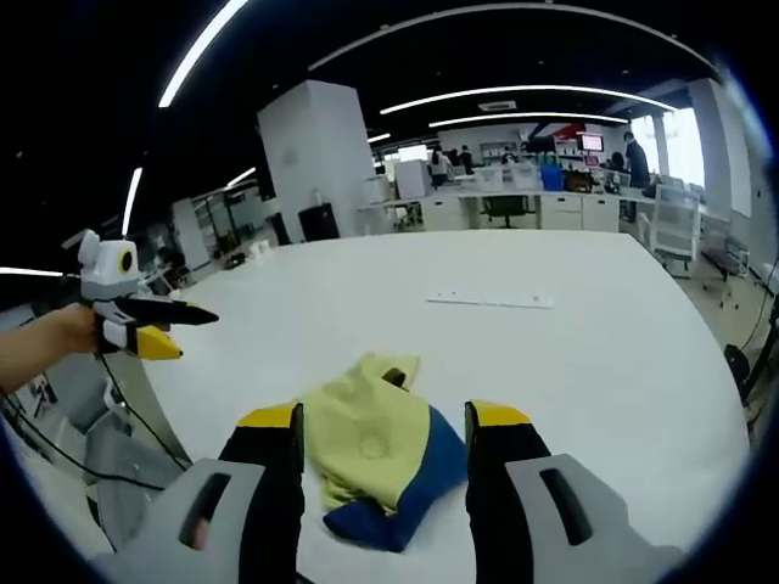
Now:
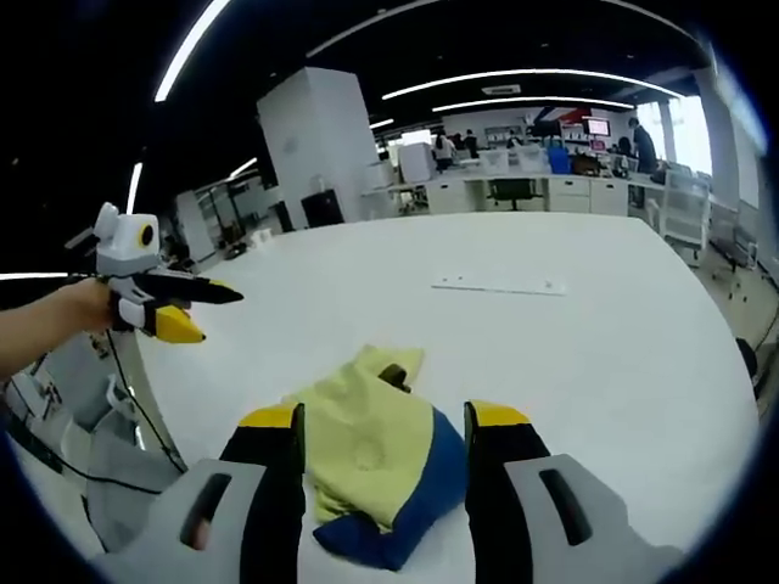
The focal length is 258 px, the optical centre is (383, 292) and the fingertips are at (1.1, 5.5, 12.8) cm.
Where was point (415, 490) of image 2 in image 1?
[415, 476]
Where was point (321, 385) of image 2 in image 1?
[330, 386]
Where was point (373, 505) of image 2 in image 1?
[378, 489]
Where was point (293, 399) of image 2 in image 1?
[296, 399]
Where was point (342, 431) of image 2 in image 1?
[349, 426]
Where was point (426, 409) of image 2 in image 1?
[424, 406]
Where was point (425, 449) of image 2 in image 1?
[423, 441]
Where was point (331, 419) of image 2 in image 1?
[340, 414]
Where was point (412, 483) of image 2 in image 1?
[412, 470]
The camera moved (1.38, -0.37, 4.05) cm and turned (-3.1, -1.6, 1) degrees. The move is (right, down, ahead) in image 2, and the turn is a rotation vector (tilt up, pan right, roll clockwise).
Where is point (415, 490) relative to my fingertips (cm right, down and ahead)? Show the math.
Same point in image 1: (415, 476)
Lens distortion: too large to triangulate
Estimated depth ≈ 17.6 cm
Right of the camera ≈ 2.8 cm
Down from the camera ≈ 17.5 cm
Offset = (right, down, depth) - fingertips = (2.8, 17.5, 17.6) - (1.1, 5.5, 12.8) = (1.7, 12.0, 4.8) cm
Between the fingers? no
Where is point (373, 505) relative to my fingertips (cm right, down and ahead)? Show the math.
Same point in image 1: (378, 489)
Lens distortion: too large to triangulate
Estimated depth ≈ 16.5 cm
Right of the camera ≈ -0.9 cm
Down from the camera ≈ 18.3 cm
Offset = (right, down, depth) - fingertips = (-0.9, 18.3, 16.5) - (1.1, 5.5, 12.8) = (-2.0, 12.8, 3.7) cm
Between the fingers? no
